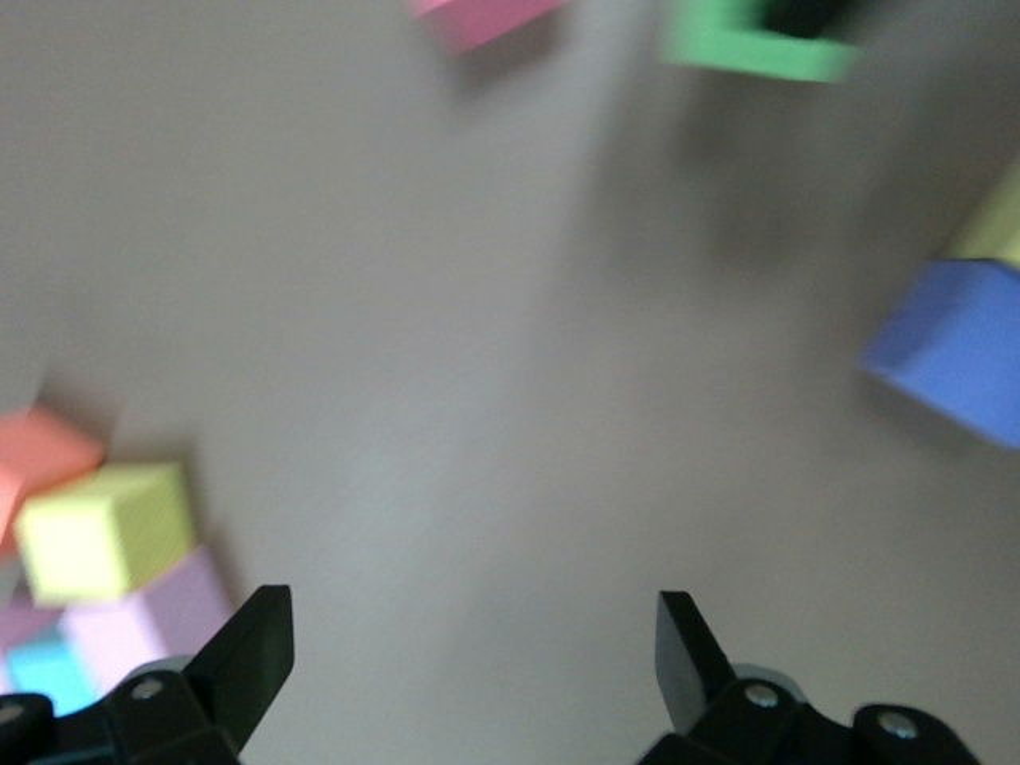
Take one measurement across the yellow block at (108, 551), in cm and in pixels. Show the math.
Physical size ≈ 8.1 cm
Opposite edges: (93, 473), (118, 597)
Size in pixels = √((118 - 93)² + (597 - 473)²) = 126 px
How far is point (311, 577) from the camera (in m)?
0.407
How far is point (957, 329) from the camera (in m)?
0.258
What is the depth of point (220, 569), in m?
0.418
